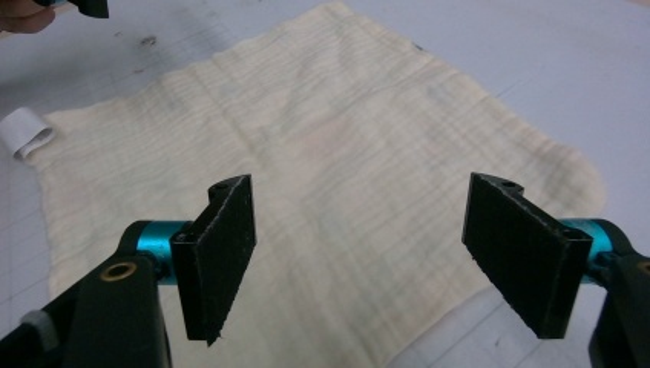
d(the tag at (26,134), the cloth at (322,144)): 22 centimetres.
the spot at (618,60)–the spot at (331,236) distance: 23 centimetres.
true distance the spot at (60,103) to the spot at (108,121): 7 centimetres.
